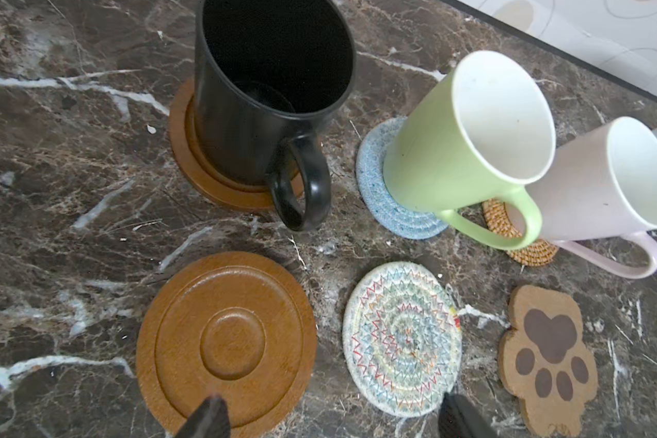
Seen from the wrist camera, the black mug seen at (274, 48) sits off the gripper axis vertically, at 0.079 m up.
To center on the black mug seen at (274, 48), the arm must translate left.
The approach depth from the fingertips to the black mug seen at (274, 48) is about 0.178 m.
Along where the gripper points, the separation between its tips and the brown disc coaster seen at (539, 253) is 0.231 m.
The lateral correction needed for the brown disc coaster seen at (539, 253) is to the right.
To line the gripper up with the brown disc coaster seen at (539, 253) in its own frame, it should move 0.205 m right and 0.095 m down.
